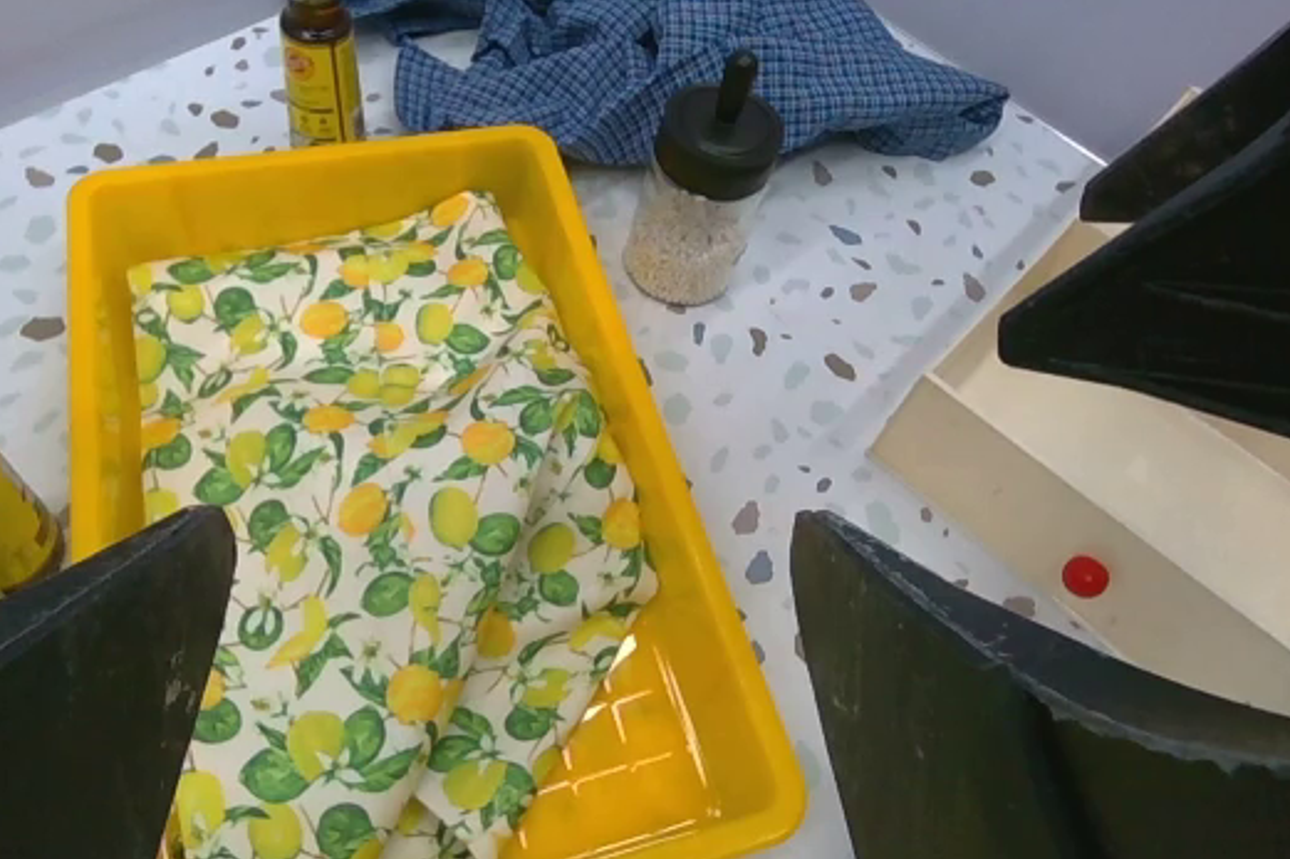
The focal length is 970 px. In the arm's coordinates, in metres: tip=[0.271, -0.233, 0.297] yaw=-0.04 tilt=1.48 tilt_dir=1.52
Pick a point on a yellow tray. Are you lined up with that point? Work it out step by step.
Yellow tray: pixel (677, 783)
Going straight down, the gripper lands at: (475, 849)
Gap right in the picture ~ 0.082 m
Gap up in the picture ~ 0.030 m
Picture right, in the arm's axes = (cos(yaw), sin(yaw)) = (cos(-0.04), sin(-0.04)) = (0.999, -0.040)
Picture up, in the arm's axes = (-sin(yaw), cos(yaw)) = (0.040, 0.999)
Move = gap right * picture right + gap up * picture up = 0.082 * (0.999, -0.040) + 0.030 * (0.040, 0.999) = (0.083, 0.027) m
Goal = tip + move = (0.271, -0.233) + (0.083, 0.027) = (0.354, -0.206) m
Distance to move = sqrt(0.083**2 + 0.027**2) = 0.087 m
Lined up (within 0.02 m)? 0.087 >= 0.02, so no
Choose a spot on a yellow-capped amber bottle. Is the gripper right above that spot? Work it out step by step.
Yellow-capped amber bottle: pixel (318, 28)
Going straight down, the gripper lands at: (475, 849)
Gap right in the picture ~ -0.097 m
Gap up in the picture ~ 0.357 m
Picture right, in the arm's axes = (cos(yaw), sin(yaw)) = (cos(-0.04), sin(-0.04)) = (0.999, -0.040)
Picture up, in the arm's axes = (-sin(yaw), cos(yaw)) = (0.040, 0.999)
Move = gap right * picture right + gap up * picture up = -0.097 * (0.999, -0.040) + 0.357 * (0.040, 0.999) = (-0.083, 0.361) m
Goal = tip + move = (0.271, -0.233) + (-0.083, 0.361) = (0.188, 0.128) m
Distance to move = sqrt((-0.083)**2 + 0.361**2) = 0.370 m
Lined up (within 0.02 m)? 0.370 >= 0.02, so no
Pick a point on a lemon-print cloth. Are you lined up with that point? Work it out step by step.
Lemon-print cloth: pixel (375, 389)
Going straight down, the gripper lands at: (475, 849)
Gap right in the picture ~ -0.057 m
Gap up in the picture ~ 0.195 m
Picture right, in the arm's axes = (cos(yaw), sin(yaw)) = (cos(-0.04), sin(-0.04)) = (0.999, -0.040)
Picture up, in the arm's axes = (-sin(yaw), cos(yaw)) = (0.040, 0.999)
Move = gap right * picture right + gap up * picture up = -0.057 * (0.999, -0.040) + 0.195 * (0.040, 0.999) = (-0.049, 0.197) m
Goal = tip + move = (0.271, -0.233) + (-0.049, 0.197) = (0.222, -0.036) m
Distance to move = sqrt((-0.049)**2 + 0.197**2) = 0.203 m
Lined up (within 0.02 m)? 0.203 >= 0.02, so no
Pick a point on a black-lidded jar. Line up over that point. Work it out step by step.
Black-lidded jar: pixel (721, 134)
Going straight down, the gripper lands at: (475, 849)
Gap right in the picture ~ 0.103 m
Gap up in the picture ~ 0.301 m
Picture right, in the arm's axes = (cos(yaw), sin(yaw)) = (cos(-0.04), sin(-0.04)) = (0.999, -0.040)
Picture up, in the arm's axes = (-sin(yaw), cos(yaw)) = (0.040, 0.999)
Move = gap right * picture right + gap up * picture up = 0.103 * (0.999, -0.040) + 0.301 * (0.040, 0.999) = (0.115, 0.297) m
Goal = tip + move = (0.271, -0.233) + (0.115, 0.297) = (0.386, 0.064) m
Distance to move = sqrt(0.115**2 + 0.297**2) = 0.318 m
Lined up before moving (within 0.02 m)? 0.318 >= 0.02, so no
